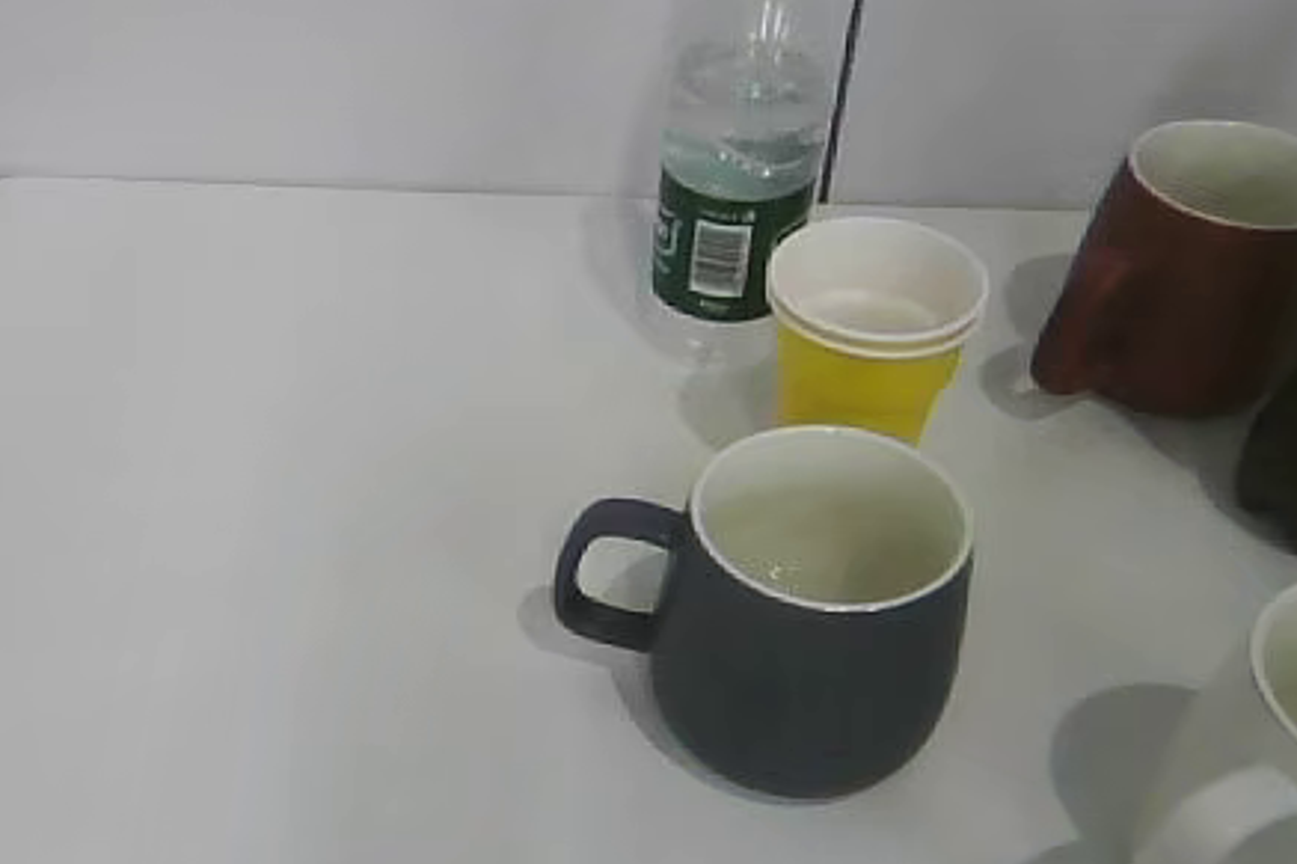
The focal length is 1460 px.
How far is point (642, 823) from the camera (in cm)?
42.9
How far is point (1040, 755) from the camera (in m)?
0.448
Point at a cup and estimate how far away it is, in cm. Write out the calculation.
Position in the image: (802, 636)
Endpoints: (666, 717), (924, 459)
Apparent size = √((924 - 666)² + (717 - 459)²) = 365 px
Physical size ≈ 10.6 cm
Distance from the camera = focal length × physical size / apparent size = 1460 × 10.6 / 365 = 42.4 cm
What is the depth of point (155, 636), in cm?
48.2
